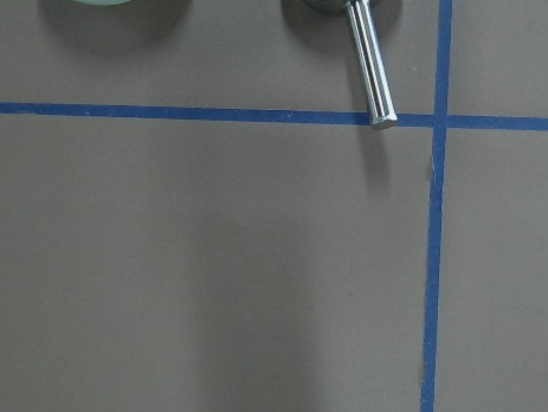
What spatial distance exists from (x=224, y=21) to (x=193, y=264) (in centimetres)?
20.0

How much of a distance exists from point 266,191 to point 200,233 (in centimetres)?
6.4

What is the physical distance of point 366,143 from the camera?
1.412 feet

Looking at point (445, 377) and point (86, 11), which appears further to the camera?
point (86, 11)

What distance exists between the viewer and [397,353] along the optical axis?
417 millimetres

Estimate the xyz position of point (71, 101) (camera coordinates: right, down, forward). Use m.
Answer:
(-0.169, -0.088, 0.468)

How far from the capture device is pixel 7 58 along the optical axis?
479mm

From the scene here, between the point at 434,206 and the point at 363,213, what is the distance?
5.5 centimetres

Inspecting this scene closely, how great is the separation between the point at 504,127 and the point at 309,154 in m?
0.152

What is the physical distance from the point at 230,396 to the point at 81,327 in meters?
0.135

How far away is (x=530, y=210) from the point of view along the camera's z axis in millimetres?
409

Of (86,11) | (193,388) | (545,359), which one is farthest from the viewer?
(86,11)

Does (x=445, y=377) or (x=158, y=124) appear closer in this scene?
(x=445, y=377)

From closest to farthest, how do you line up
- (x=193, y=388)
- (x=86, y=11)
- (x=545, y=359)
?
(x=545, y=359) < (x=193, y=388) < (x=86, y=11)

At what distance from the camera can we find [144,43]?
1.514ft

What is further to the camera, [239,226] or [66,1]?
[66,1]

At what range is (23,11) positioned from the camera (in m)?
0.479

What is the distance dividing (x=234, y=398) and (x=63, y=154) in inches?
9.65

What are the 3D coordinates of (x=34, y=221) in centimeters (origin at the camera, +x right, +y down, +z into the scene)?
(-19.9, 1.3, 46.6)

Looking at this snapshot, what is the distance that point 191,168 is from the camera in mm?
449

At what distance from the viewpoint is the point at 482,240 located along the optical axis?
1.354ft

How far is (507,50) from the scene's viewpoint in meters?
0.419

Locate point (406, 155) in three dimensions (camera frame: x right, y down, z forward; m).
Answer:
(0.104, -0.039, 0.425)
